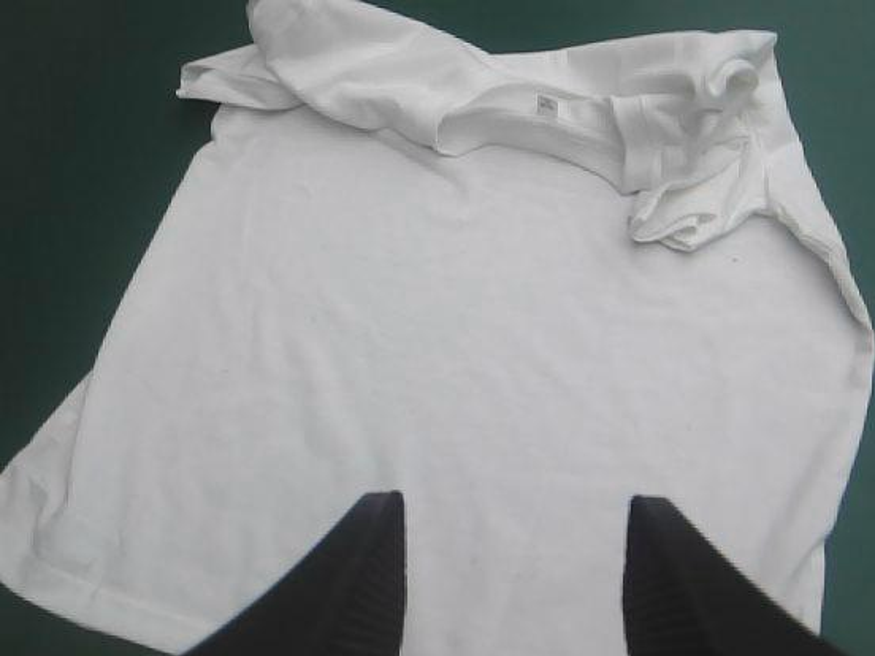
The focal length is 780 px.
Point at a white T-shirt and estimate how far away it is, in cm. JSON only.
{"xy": [431, 278], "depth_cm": 54.1}
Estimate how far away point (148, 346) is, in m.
0.546
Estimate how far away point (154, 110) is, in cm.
66.0
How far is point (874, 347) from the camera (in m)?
0.468
